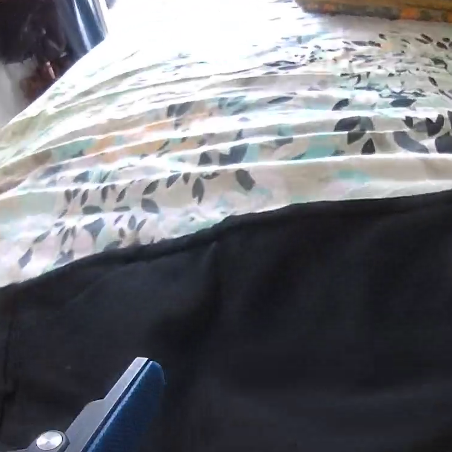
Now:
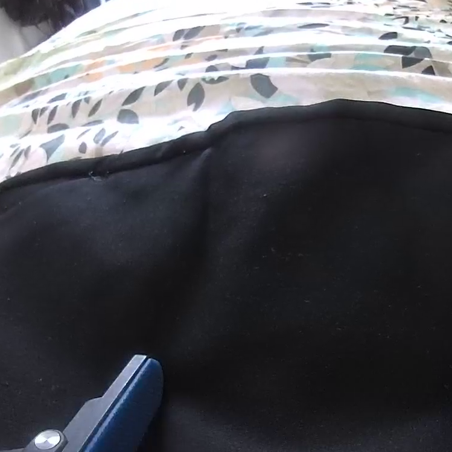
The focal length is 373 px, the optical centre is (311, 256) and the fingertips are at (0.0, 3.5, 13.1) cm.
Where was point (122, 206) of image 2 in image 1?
[164, 282]
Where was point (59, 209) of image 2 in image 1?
[122, 285]
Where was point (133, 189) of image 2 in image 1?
[170, 270]
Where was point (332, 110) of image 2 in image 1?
[293, 212]
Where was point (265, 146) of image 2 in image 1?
[253, 240]
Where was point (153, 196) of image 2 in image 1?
[184, 275]
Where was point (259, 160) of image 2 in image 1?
[250, 249]
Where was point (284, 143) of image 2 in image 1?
[265, 237]
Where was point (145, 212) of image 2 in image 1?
[180, 286]
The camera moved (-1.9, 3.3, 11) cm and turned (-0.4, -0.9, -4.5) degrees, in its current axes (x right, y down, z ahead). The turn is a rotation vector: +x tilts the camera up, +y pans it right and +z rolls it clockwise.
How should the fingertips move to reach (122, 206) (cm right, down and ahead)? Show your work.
Match in image 1: (164, 282)
Lens distortion: too large to triangulate
Estimated depth ≈ 14.2 cm
Right of the camera ≈ -8.0 cm
Down from the camera ≈ -2.1 cm
From the fingertips = (right, down, depth) - fingertips = (-8.0, -2.1, 14.2) - (0.0, 3.5, 13.1) = (-8.0, -5.6, 1.1) cm
Between the fingers? no
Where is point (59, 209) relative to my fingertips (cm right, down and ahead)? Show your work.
Match in image 1: (122, 285)
Lens distortion: too large to triangulate
Estimated depth ≈ 14.0 cm
Right of the camera ≈ -11.4 cm
Down from the camera ≈ -2.1 cm
From the fingertips = (right, down, depth) - fingertips = (-11.4, -2.1, 14.0) - (0.0, 3.5, 13.1) = (-11.4, -5.6, 0.9) cm
Between the fingers? no
